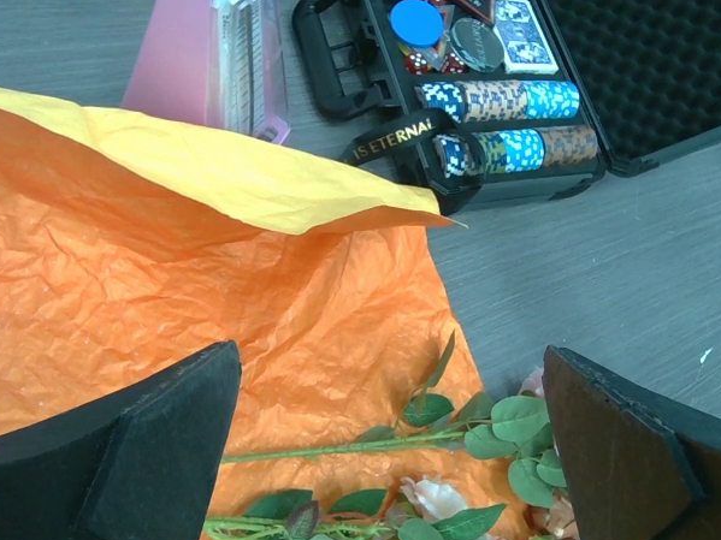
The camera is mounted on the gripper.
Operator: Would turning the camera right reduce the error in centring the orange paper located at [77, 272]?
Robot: no
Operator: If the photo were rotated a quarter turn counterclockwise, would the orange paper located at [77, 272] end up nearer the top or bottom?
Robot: bottom
